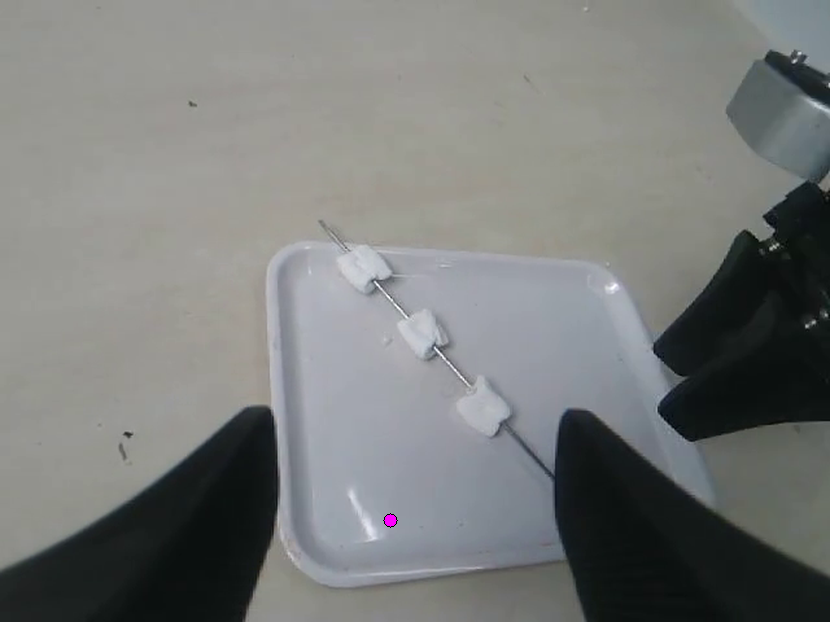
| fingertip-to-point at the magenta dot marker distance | 0.218 metres |
